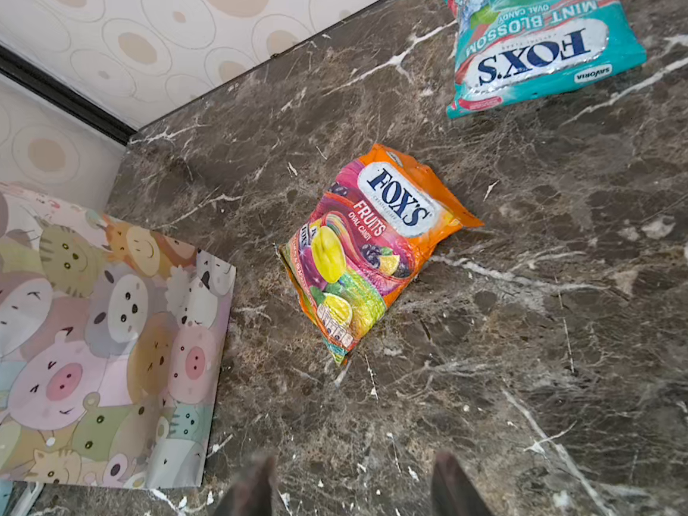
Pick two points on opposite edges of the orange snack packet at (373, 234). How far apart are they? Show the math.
Physical size ≈ 15.5 cm
Endpoints: (301, 306), (434, 174)
Size in pixels = sqrt((434 - 301)^2 + (306 - 174)^2) = 187 px
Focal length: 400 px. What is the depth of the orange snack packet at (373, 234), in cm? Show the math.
Distance = focal length * physical size / size in pixels = 400 * 15.5 / 187 = 33.2 cm
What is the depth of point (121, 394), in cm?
30.4
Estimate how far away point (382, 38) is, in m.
0.455
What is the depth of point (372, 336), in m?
0.329
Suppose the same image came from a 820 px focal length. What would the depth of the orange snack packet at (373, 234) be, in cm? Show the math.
Distance = focal length * physical size / size in pixels = 820 * 15.5 / 187 = 68.0 cm
